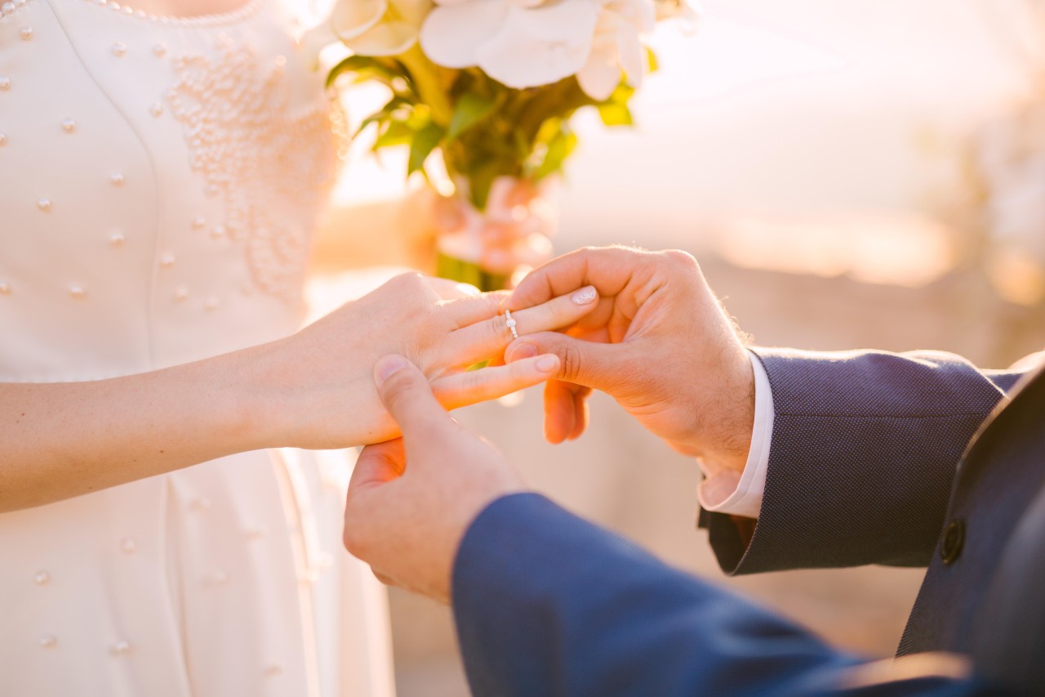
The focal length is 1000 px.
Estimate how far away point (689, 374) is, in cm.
48.9
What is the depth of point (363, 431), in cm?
44.5
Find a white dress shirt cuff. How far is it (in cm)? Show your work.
Location: (756, 466)
Endpoints: (727, 511), (758, 357)
Apparent size = √((758 − 727)² + (511 − 357)²) = 157 px
True size ≈ 8.0 cm
Depth = focal length × true size / apparent size = 1000 × 8.0 / 157 = 51.0 cm
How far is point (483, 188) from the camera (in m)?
0.585
